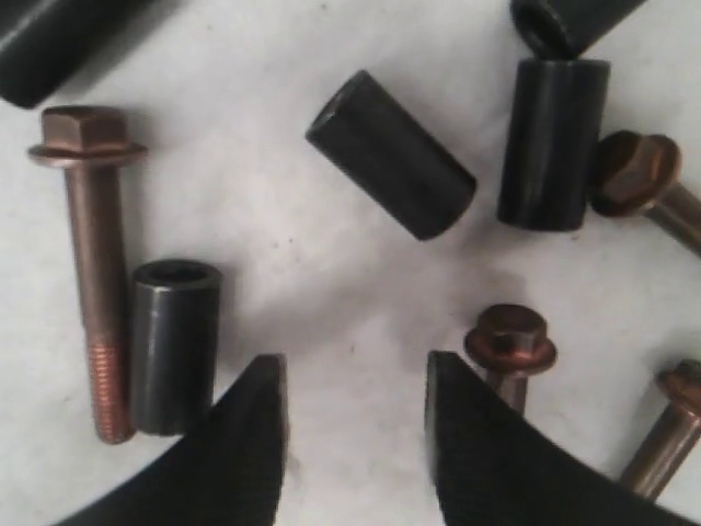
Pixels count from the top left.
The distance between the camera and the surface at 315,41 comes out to twelve centimetres.
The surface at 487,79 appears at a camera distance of twelve centimetres.
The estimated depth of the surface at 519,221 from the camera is twelve centimetres.
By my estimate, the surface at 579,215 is twelve centimetres from the camera.
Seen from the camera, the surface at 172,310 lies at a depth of eleven centimetres.
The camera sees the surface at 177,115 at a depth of twelve centimetres.
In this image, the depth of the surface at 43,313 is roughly thirteen centimetres.
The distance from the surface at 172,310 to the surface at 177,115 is four centimetres.
